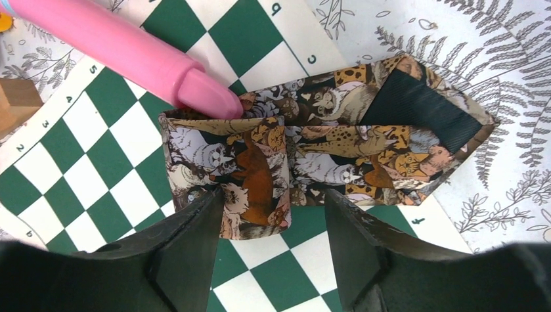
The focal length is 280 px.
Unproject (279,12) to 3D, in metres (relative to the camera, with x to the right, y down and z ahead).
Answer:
(0.002, -0.084, 0.165)

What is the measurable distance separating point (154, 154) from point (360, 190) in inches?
5.88

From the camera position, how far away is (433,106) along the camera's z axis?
0.464 ft

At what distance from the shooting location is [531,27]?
0.13m

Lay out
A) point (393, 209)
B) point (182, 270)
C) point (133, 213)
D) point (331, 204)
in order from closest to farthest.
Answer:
1. point (182, 270)
2. point (331, 204)
3. point (393, 209)
4. point (133, 213)

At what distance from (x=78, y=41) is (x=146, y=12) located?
0.05m

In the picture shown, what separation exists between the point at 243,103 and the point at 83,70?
0.14 meters

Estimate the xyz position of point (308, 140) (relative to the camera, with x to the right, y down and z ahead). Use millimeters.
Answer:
(18, -8, 156)

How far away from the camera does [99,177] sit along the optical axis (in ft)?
0.77

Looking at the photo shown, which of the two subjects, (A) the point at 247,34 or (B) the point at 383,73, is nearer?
(B) the point at 383,73

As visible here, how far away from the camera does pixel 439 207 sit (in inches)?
6.12

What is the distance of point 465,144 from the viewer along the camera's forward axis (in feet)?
0.46

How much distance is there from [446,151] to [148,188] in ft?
0.66

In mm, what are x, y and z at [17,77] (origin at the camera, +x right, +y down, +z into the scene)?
(-225, -69, 246)

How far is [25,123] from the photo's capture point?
24.8 cm

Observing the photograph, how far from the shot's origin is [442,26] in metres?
0.14

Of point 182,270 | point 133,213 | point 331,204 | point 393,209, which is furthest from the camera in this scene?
point 133,213

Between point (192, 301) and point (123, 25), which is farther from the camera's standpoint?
point (123, 25)

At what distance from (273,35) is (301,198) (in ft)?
0.33

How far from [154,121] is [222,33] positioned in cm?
8.1

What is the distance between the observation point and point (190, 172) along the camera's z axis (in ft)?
0.48

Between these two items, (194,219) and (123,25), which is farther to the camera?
(123,25)

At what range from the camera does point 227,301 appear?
8.38 inches
